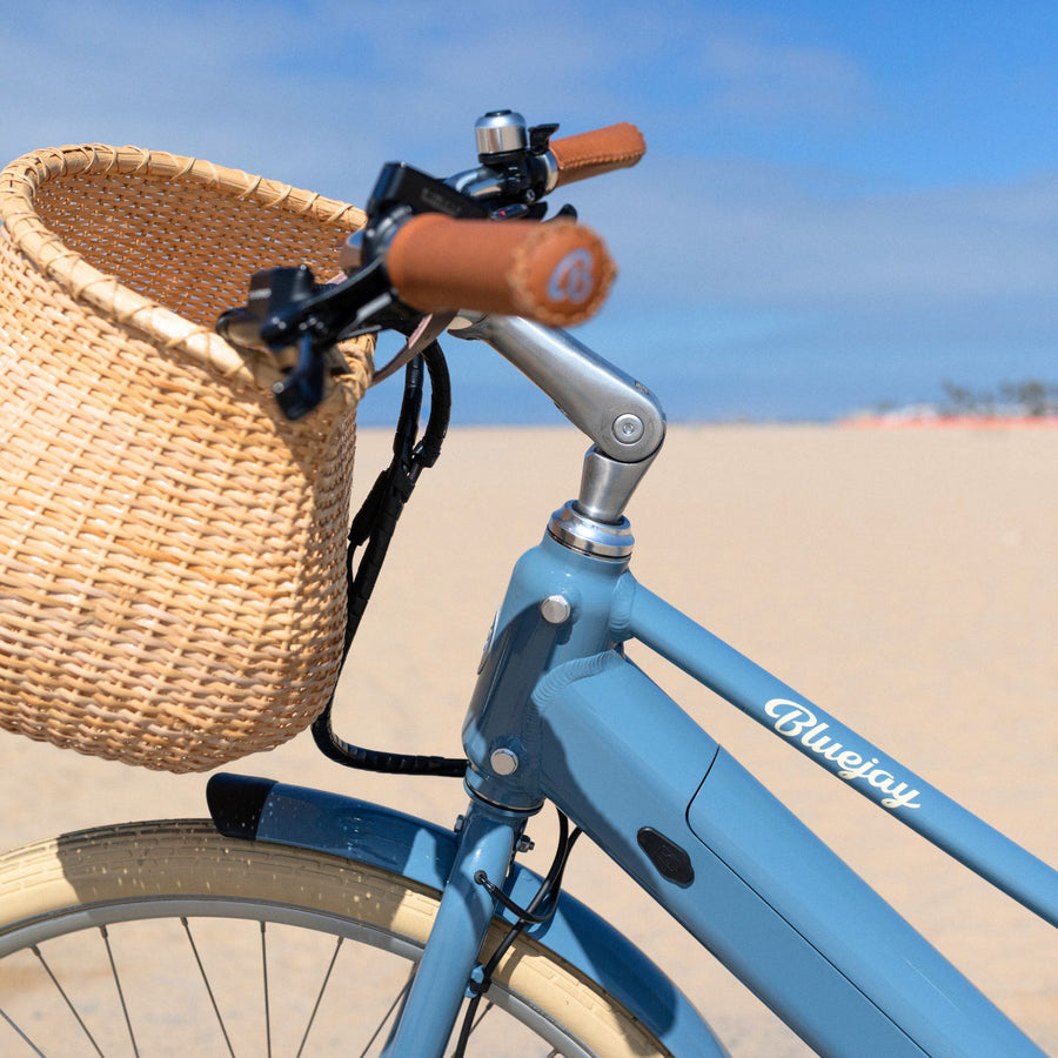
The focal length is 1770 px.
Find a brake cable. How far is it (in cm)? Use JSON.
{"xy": [376, 548], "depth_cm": 123.3}
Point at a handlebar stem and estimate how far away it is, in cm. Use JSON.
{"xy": [582, 404], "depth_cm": 109.6}
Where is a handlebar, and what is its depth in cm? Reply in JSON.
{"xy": [447, 252], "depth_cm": 89.1}
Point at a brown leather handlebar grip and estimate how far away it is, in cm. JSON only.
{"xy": [501, 267], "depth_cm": 86.7}
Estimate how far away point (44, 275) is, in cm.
102.7
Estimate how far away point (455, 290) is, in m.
0.891
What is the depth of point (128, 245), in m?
1.303
